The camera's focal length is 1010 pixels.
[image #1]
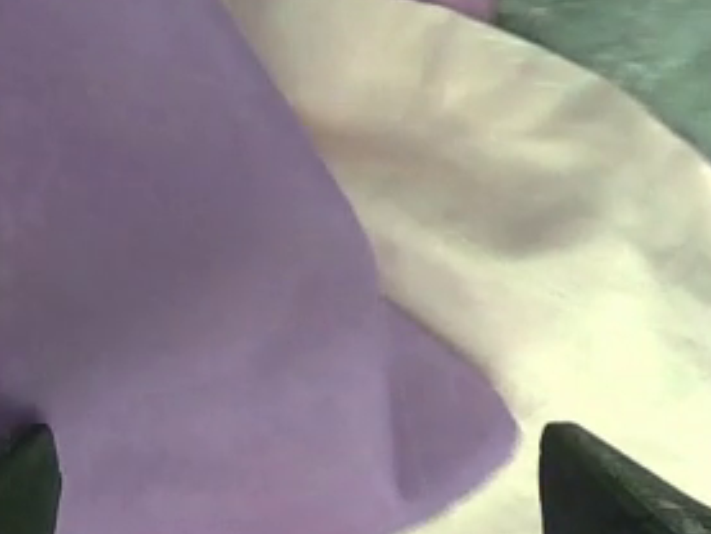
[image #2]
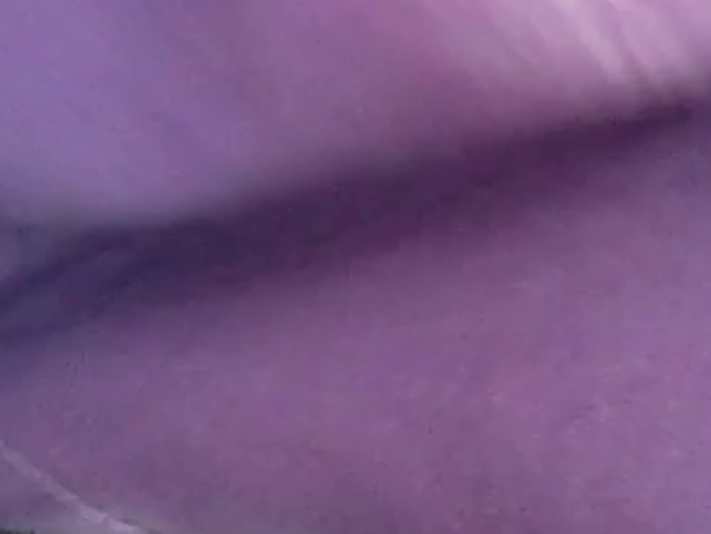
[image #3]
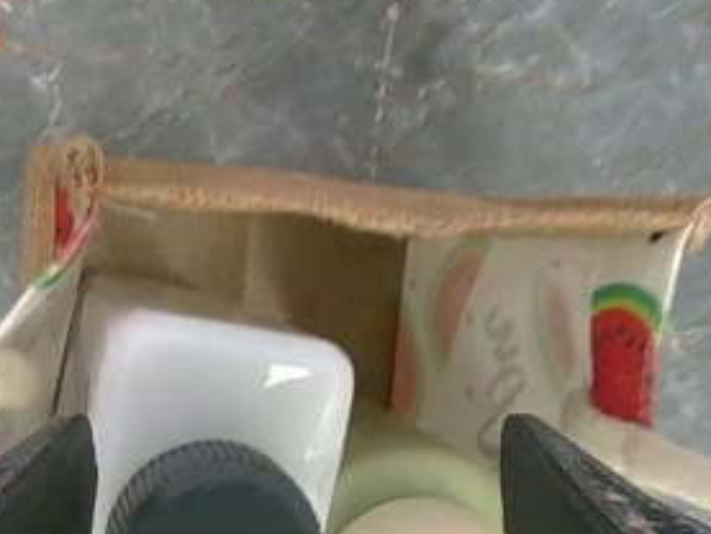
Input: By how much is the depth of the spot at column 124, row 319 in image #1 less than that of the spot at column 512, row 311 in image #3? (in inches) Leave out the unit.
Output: 4.6
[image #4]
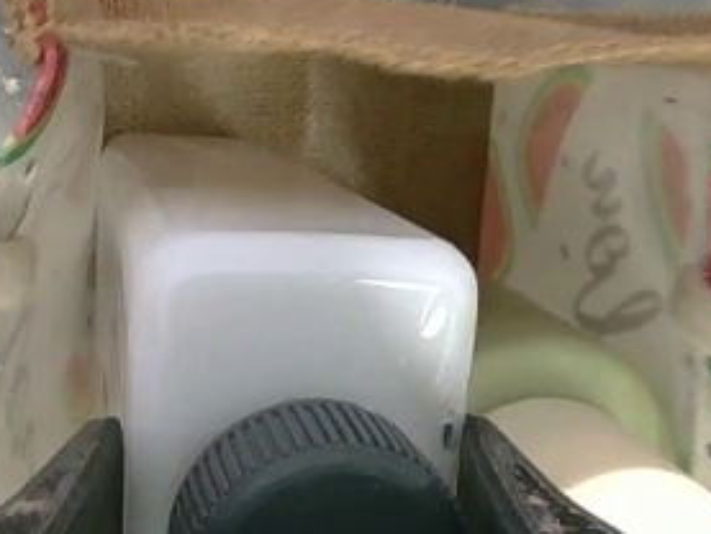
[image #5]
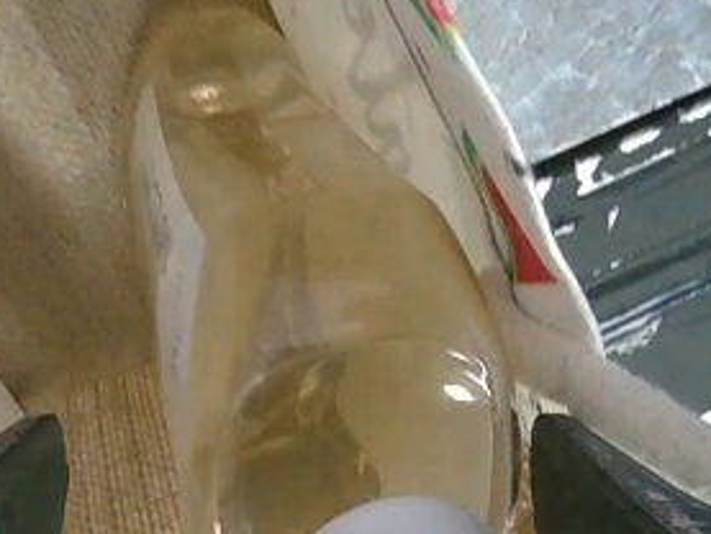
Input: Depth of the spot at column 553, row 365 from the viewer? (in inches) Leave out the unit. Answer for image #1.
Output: 9.1
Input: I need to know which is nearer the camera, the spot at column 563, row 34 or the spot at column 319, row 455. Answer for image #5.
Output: spot at column 319, row 455
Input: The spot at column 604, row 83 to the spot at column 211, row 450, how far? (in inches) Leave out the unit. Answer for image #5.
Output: 7.6
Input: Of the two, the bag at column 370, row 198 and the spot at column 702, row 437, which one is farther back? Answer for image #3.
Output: spot at column 702, row 437
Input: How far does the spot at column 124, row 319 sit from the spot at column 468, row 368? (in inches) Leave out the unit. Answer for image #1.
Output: 3.8
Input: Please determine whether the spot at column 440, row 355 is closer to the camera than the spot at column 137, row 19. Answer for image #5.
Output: yep
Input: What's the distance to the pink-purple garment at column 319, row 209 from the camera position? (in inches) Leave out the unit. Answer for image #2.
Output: 4.2
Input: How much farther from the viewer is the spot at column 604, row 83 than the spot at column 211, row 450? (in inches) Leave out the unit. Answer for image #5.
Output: 5.9
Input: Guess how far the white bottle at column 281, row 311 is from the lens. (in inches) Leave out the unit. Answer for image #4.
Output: 4.8
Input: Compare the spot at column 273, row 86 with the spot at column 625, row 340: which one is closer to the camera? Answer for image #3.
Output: spot at column 625, row 340
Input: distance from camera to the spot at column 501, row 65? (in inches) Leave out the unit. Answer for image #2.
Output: 4.2
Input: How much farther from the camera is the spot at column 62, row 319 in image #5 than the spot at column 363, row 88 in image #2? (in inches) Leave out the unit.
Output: 6.8
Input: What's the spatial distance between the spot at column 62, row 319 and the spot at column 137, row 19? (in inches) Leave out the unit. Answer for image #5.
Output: 3.4
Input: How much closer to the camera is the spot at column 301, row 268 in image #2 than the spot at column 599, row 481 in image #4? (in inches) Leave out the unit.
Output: 2.2
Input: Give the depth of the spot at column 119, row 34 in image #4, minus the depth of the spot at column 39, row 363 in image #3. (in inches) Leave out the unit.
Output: -1.9
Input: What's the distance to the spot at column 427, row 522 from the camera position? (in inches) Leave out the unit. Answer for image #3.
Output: 8.2
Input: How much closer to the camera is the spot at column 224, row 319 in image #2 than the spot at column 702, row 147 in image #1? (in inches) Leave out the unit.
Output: 5.2
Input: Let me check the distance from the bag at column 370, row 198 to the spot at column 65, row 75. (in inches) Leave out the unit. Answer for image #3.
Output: 6.0
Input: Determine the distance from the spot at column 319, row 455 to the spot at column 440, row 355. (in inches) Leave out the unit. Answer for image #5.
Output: 0.9
